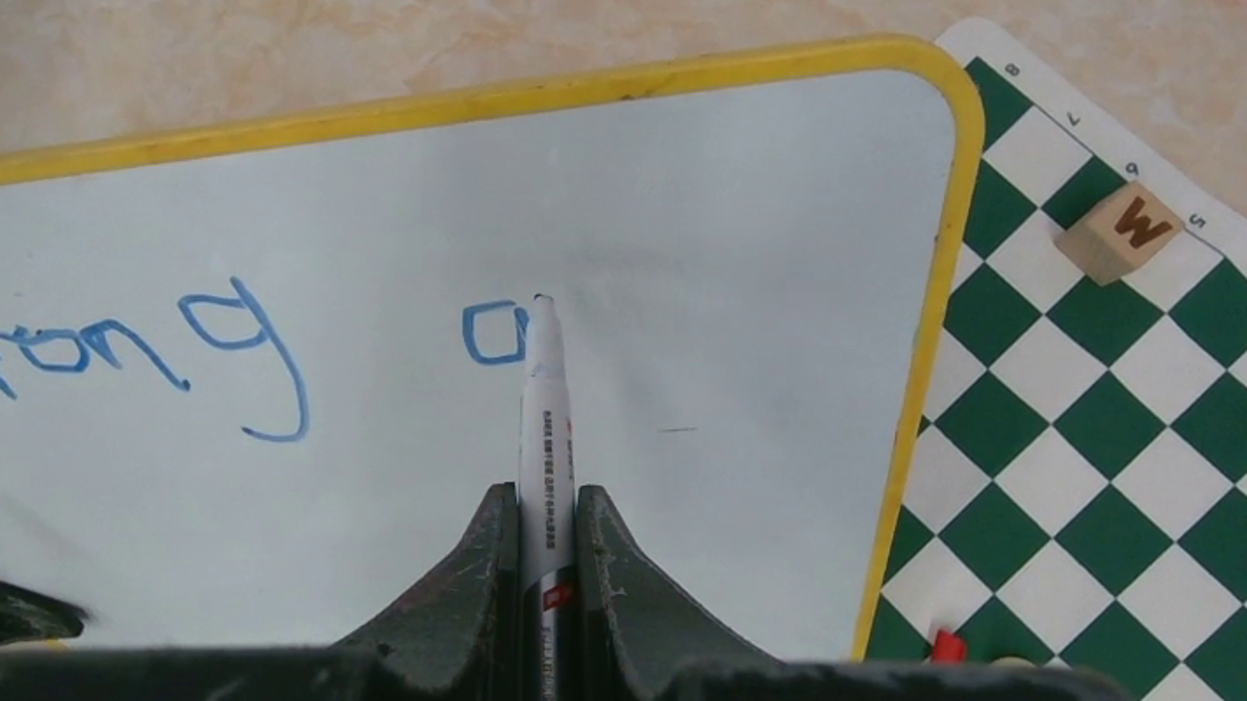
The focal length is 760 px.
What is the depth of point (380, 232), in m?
0.19
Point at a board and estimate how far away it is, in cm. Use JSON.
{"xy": [1104, 547], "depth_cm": 34.2}
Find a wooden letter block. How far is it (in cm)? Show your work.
Pixel: (1130, 225)
Edge pixels: (1096, 206), (1143, 262)
Size in pixels = √((1143 − 1096)² + (262 − 206)²) = 73 px
True size ≈ 3.2 cm
Depth = focal length × true size ÷ size in pixels = 760 × 3.2 ÷ 73 = 33.3 cm
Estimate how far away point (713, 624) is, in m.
0.08
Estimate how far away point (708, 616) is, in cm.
8.2
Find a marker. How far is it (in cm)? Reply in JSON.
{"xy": [547, 482], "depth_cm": 12.5}
